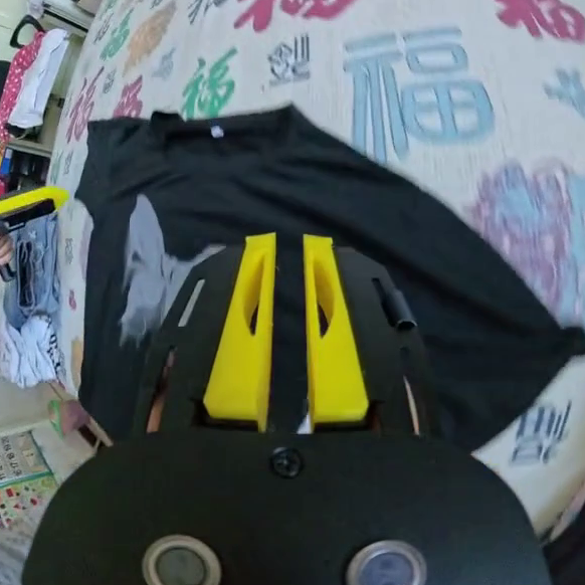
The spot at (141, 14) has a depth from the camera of 44 cm.
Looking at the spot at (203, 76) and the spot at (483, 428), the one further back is the spot at (203, 76).
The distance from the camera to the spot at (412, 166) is 23 cm.
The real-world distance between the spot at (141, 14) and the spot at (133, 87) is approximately 30 cm.
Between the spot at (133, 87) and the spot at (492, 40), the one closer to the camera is the spot at (492, 40).
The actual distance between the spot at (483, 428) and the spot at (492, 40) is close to 39 cm.
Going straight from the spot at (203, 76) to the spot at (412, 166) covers 33 cm.
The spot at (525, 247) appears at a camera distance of 20 cm.
